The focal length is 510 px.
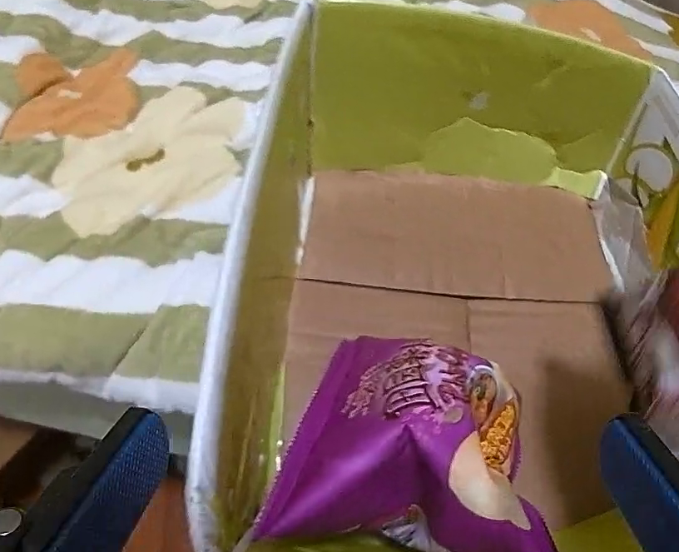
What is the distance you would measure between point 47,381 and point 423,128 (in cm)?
44.1

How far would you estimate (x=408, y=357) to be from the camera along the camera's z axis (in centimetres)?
21.3

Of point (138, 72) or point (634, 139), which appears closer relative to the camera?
point (634, 139)

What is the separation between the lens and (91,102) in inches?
25.52

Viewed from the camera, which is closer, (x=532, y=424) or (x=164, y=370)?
(x=532, y=424)

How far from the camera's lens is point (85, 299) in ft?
1.60

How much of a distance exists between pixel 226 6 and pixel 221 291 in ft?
2.64

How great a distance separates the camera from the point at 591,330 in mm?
311

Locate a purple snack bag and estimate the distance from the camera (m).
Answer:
(419, 450), 0.166 m

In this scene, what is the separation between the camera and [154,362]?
47.0 centimetres

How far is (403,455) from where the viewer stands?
0.549 feet

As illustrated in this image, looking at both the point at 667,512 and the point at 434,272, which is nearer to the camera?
the point at 667,512

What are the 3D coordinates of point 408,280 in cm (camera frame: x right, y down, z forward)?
(4.3, 0.3, 31.6)

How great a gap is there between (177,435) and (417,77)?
1.330 feet

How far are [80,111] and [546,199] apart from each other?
618mm

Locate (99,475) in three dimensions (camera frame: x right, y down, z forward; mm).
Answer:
(-45, 36, 82)

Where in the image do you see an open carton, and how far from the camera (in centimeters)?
(469,92), 32.2 centimeters

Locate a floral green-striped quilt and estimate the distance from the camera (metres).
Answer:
(52, 159), 0.589 metres

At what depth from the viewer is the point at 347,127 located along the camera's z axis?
332 mm

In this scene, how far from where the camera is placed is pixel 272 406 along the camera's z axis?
0.836 ft
